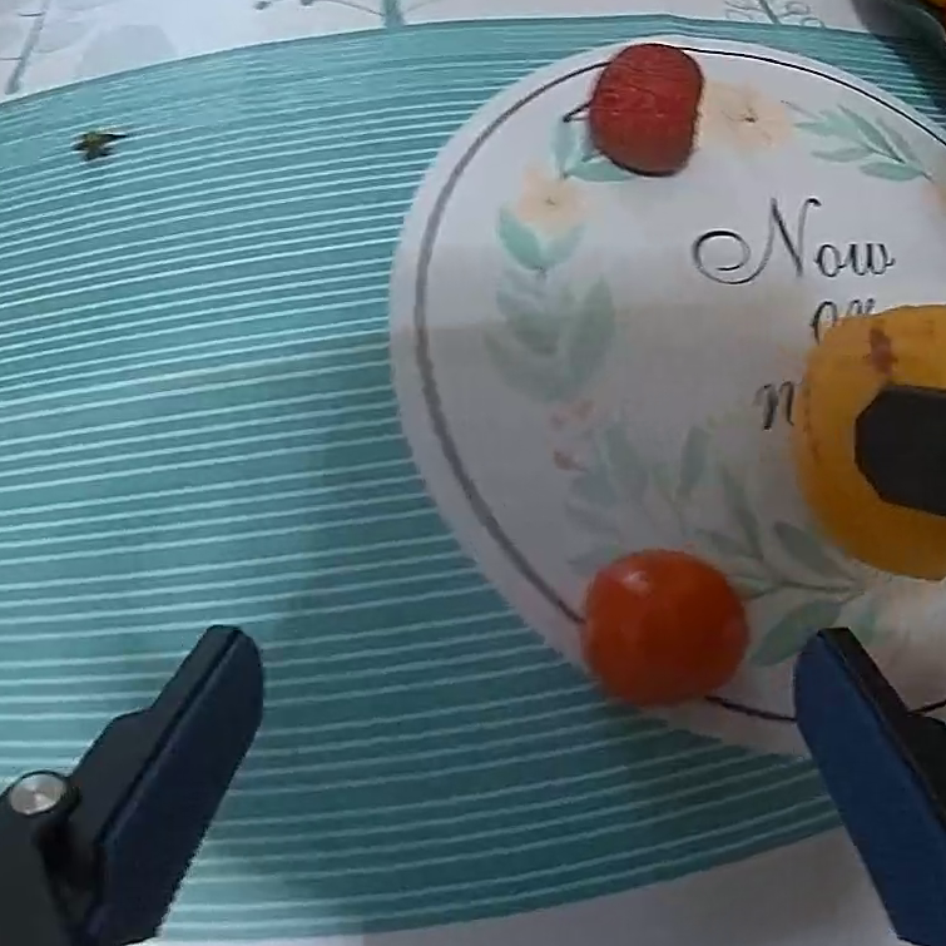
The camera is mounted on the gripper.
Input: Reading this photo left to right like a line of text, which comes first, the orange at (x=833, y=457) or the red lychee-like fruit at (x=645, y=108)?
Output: the red lychee-like fruit
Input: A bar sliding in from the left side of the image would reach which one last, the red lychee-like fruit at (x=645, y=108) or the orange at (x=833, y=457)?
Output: the orange
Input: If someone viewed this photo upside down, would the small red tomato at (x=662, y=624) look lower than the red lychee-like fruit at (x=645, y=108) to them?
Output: no
